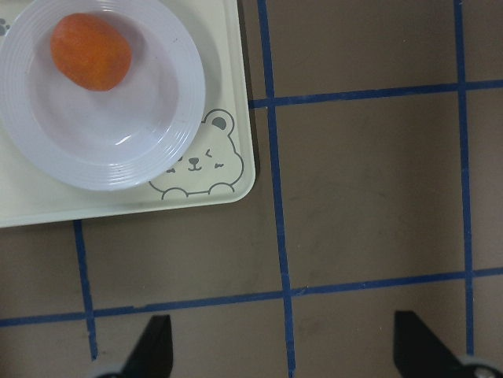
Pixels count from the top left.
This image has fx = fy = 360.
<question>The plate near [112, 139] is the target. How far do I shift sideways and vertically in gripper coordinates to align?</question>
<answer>Move the gripper 17.9 cm to the left and 9.1 cm up.</answer>
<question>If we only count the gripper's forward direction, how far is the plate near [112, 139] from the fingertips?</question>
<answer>Roughly 28.0 cm ahead of the tips.</answer>
